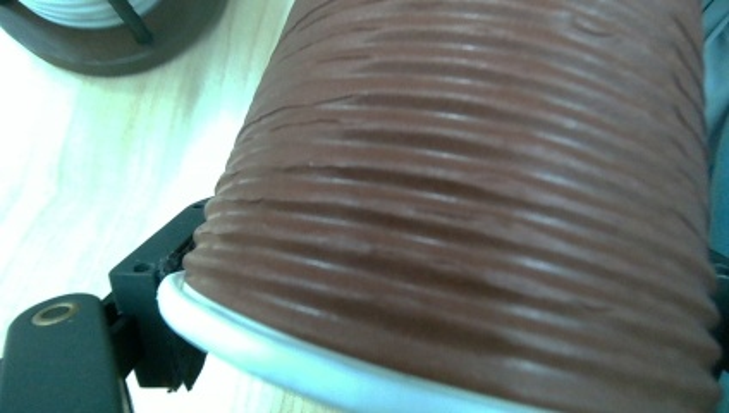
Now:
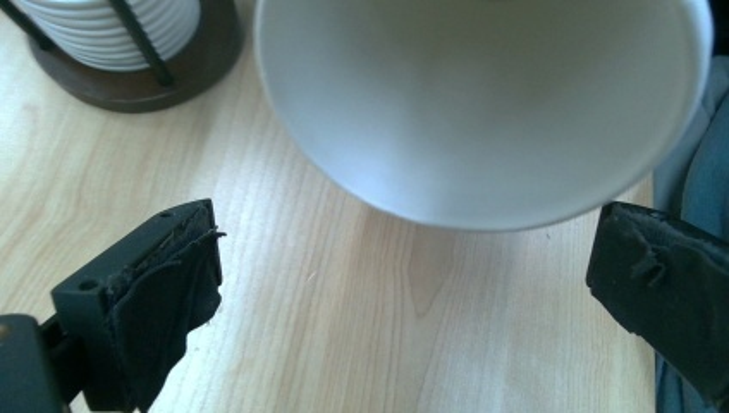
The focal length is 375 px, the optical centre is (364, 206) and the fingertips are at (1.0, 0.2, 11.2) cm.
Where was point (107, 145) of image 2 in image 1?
[85, 114]
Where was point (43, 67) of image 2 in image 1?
[3, 26]
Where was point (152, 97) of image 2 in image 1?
[130, 57]
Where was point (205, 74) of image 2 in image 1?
[188, 29]
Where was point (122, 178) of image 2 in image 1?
[107, 150]
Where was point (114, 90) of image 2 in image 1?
[86, 50]
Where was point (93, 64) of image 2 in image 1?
[59, 20]
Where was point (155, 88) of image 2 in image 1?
[133, 47]
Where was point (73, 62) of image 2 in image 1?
[36, 19]
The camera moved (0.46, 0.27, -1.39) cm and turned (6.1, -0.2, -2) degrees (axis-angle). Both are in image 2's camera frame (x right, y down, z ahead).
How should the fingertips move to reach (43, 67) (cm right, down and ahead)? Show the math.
In image 1: (3, 26)
Lens distortion: small, but the shift is too small to rely on once the turn is undone
Depth by eye ≈ 19.1 cm
Right of the camera ≈ -16.5 cm
Down from the camera ≈ -7.2 cm
Offset = (right, down, depth) - fingertips = (-16.5, -7.2, 19.1) - (1.0, 0.2, 11.2) = (-17.5, -7.4, 7.9) cm
Between the fingers? no
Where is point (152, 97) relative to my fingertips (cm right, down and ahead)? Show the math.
In image 1: (130, 57)
Lens distortion: small
Corrected for the turn = (130, 57) rotated by (-6.1, 0.2, 2) degrees = (145, 94)
Shift in x = 145 - 152 = -7 px, too small to triangulate
Depth by eye ≈ 19.3 cm
Right of the camera ≈ -11.1 cm
Down from the camera ≈ -5.7 cm
Offset = (right, down, depth) - fingertips = (-11.1, -5.7, 19.3) - (1.0, 0.2, 11.2) = (-12.1, -5.9, 8.1) cm
Between the fingers? no
